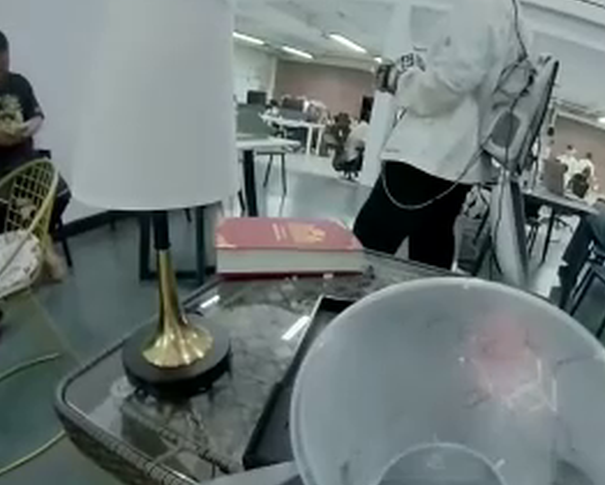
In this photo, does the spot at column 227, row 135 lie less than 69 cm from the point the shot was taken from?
Yes

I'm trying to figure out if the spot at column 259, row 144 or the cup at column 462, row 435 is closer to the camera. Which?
The cup at column 462, row 435

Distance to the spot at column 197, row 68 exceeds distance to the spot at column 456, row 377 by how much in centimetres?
20.5 cm

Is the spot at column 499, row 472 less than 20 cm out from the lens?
Yes

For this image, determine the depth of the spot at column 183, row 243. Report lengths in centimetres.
240.4 cm

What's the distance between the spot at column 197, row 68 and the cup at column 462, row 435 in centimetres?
30.9 cm

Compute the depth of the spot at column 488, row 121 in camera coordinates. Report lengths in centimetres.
98.4 cm

